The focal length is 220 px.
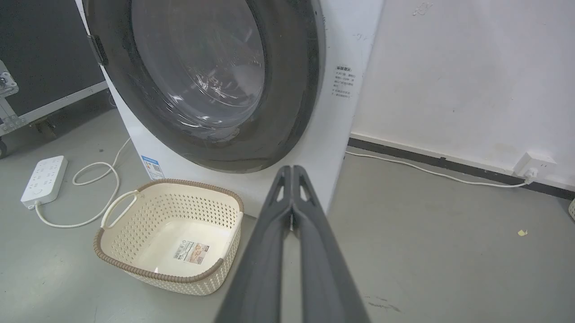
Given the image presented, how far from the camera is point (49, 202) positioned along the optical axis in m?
0.713

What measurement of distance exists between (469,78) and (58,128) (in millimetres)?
1794

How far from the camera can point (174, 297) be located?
20.39 inches

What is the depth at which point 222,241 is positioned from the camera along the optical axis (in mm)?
631

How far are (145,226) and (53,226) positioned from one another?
33.6cm

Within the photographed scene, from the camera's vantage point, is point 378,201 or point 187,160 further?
point 378,201

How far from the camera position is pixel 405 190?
824 mm

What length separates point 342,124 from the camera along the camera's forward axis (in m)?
0.382

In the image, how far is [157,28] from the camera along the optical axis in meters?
0.433

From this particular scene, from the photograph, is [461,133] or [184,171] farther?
[461,133]

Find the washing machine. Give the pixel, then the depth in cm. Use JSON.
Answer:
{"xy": [341, 112], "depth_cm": 37.0}

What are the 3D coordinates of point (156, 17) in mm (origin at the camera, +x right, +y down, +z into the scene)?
(-255, -283, 419)

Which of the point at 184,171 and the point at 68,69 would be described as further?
the point at 68,69

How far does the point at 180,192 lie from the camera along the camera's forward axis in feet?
2.039

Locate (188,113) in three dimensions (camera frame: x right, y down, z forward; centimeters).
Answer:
(-23.3, -11.4, 52.4)

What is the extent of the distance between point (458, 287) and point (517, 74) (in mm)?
679

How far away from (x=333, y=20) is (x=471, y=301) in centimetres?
72.5

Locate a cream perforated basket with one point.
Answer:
(112,210)

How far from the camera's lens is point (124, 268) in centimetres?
41.6
